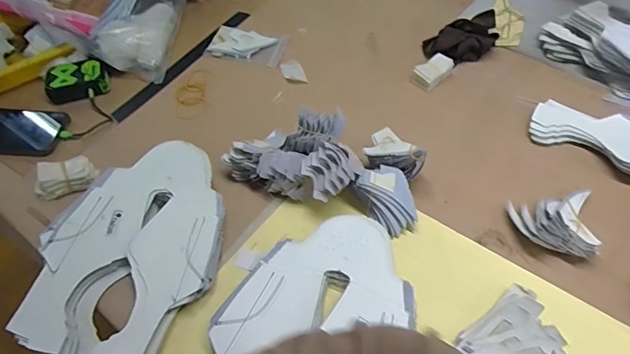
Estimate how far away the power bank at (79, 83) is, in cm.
71.0
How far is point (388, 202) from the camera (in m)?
0.518
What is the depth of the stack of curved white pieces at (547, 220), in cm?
52.1
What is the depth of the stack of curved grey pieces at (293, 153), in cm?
57.7
